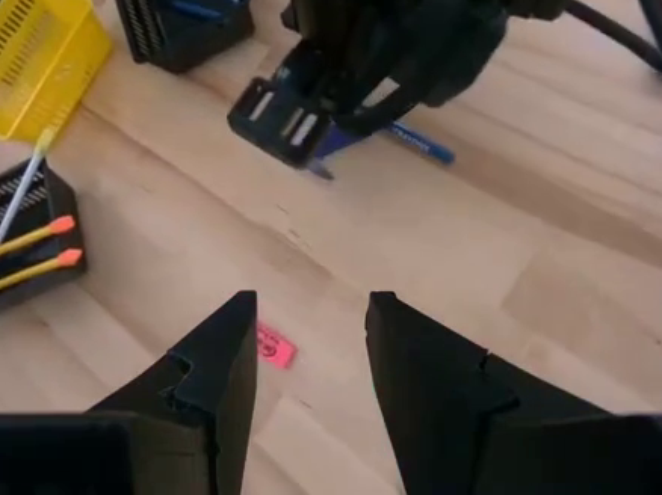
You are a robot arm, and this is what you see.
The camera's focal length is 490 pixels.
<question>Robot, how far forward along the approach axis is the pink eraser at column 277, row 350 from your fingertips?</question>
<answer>21.4cm</answer>
